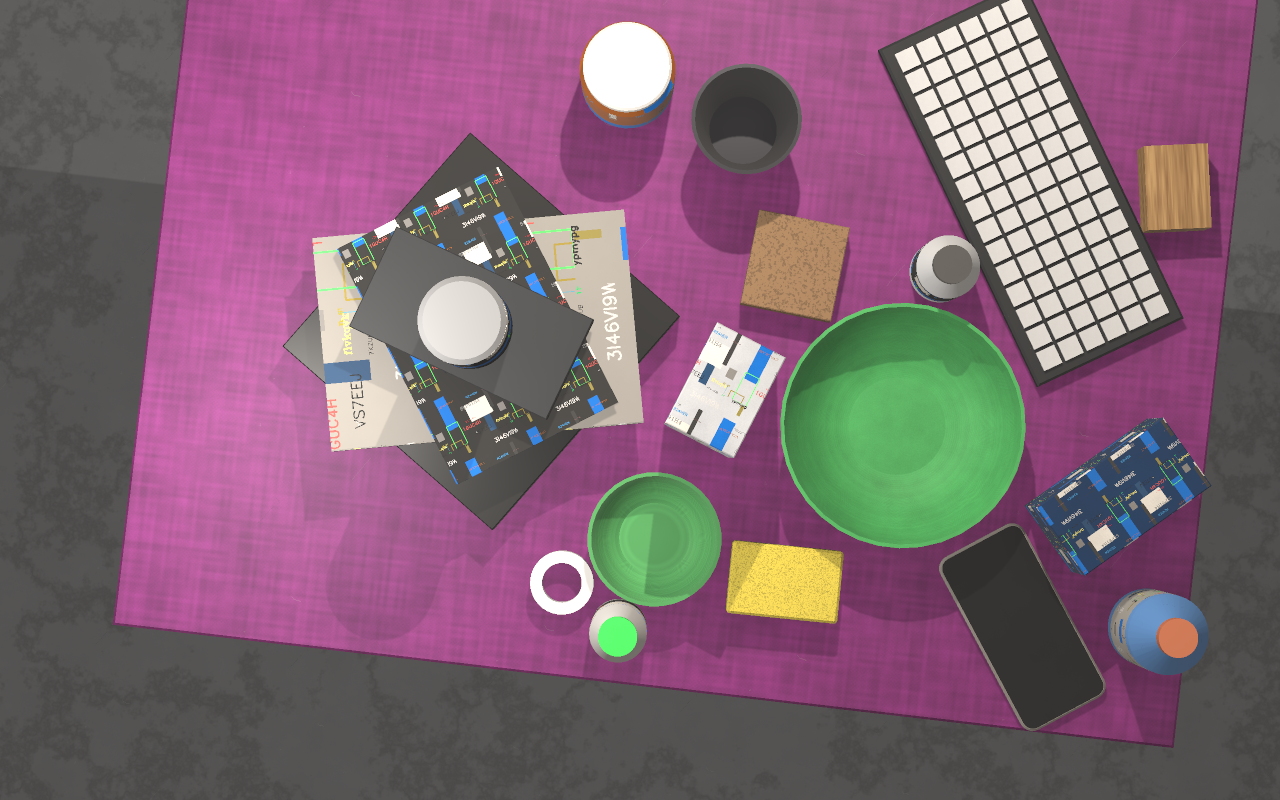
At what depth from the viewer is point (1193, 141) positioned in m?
2.579

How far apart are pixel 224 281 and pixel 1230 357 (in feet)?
4.126

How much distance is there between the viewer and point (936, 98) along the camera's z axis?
2563 millimetres

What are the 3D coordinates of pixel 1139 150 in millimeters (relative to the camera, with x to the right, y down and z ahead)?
(403, -201, 2567)

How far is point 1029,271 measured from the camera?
2560 millimetres

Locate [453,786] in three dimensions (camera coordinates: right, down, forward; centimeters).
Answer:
(-19.8, 41.0, 337.6)

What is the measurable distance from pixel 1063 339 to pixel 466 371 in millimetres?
485

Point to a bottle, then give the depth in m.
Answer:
[618,630], 2.429 m

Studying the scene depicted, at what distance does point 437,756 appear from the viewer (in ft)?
11.077

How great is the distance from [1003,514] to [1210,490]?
86.5cm

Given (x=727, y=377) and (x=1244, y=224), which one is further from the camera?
(x=1244, y=224)

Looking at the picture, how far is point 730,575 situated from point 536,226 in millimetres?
319

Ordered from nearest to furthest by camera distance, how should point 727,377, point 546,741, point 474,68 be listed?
1. point 727,377
2. point 474,68
3. point 546,741

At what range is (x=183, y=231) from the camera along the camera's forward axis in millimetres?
2578

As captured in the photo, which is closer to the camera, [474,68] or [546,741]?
[474,68]

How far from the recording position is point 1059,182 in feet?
8.414

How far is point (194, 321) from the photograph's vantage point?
2577 mm

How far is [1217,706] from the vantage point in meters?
3.377
